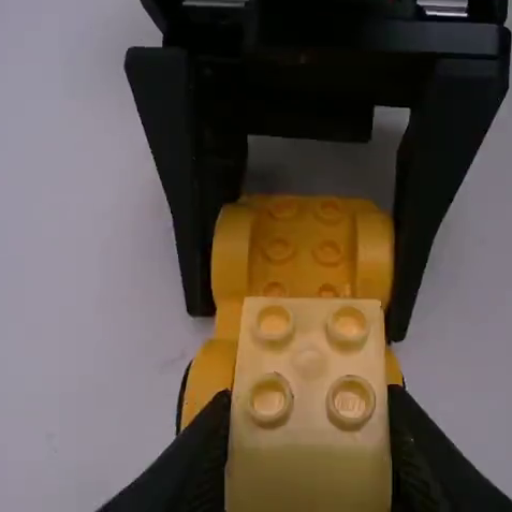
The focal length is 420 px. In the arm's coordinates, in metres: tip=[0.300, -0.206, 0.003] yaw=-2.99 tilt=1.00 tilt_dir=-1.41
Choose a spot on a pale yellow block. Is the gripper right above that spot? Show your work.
Pale yellow block: pixel (310, 356)
Spot straight below the gripper: (310, 410)
Offset right in the image ≈ 0.000 m
Offset up in the image ≈ 0.008 m
Image right, in the arm's axes = (cos(yaw), sin(yaw)) = (cos(-2.99), sin(-2.99)) = (-0.989, -0.151)
Image up, in the arm's axes = (-sin(yaw), cos(yaw)) = (0.151, -0.989)
Move = offset right × image right + offset up × image up = 0.000 × (-0.989, -0.151) + 0.008 × (0.151, -0.989) = (0.001, -0.008) m
New position = tip + move = (0.300, -0.206) + (0.001, -0.008) = (0.301, -0.214) m
Distance to move = √(0.001² + (-0.008)²) = 0.008 m
Lined up (within 0.02 m)? 0.008 < 0.02, so yes
